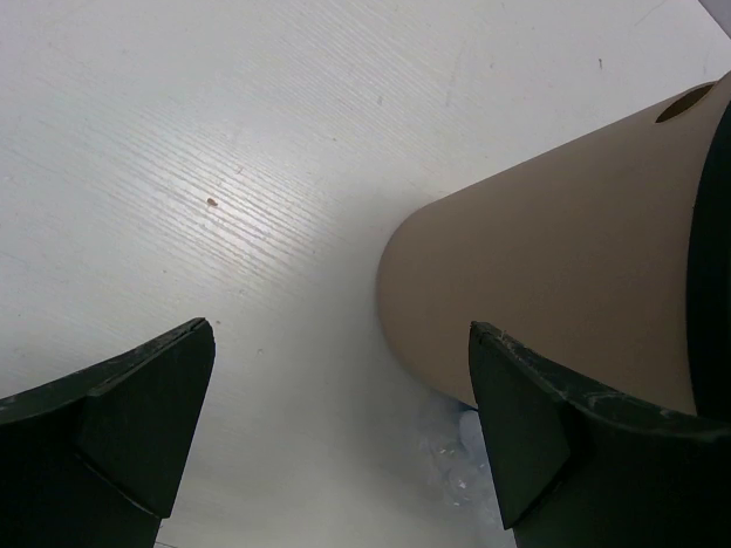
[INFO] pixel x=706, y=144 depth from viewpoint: 13.0 centimetres
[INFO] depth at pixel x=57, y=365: 26.3 centimetres
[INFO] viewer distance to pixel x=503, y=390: 11.4 centimetres
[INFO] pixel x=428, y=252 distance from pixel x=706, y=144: 16.2 centimetres
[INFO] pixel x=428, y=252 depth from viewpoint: 28.0 centimetres
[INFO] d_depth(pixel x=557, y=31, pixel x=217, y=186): 13.5 centimetres
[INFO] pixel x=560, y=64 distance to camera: 44.0 centimetres
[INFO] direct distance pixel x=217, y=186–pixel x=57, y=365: 14.5 centimetres
